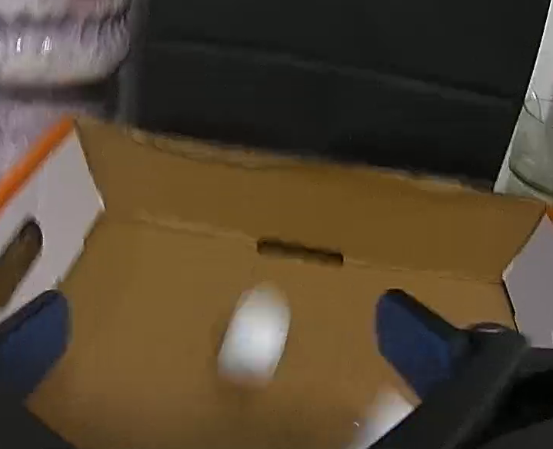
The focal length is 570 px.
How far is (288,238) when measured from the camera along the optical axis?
1.273 ft

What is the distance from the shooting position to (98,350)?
0.952ft

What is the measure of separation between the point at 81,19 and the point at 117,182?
0.111 metres

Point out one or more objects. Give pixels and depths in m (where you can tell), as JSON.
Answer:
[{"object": "cardboard box", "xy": [308, 258], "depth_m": 0.386}, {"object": "blurred white cap", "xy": [255, 333]}]

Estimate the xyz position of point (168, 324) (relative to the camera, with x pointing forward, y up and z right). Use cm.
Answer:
(31.8, -5.7, -6.0)

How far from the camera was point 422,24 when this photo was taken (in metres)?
0.337

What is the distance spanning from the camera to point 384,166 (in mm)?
385

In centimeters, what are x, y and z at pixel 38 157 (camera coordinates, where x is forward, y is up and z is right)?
(30.3, 3.6, -13.4)

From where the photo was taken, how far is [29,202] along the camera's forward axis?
0.293m

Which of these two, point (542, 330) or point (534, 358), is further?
point (542, 330)

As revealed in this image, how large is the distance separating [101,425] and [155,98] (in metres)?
0.203

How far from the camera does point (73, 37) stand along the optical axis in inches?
12.71

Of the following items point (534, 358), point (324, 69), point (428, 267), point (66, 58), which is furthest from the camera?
point (428, 267)

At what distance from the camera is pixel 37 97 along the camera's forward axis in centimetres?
34.4

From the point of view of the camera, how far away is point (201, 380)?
0.289 metres

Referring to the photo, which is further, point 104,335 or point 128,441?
point 104,335

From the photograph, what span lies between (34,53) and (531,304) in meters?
0.353

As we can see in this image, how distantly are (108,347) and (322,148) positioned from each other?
0.187m
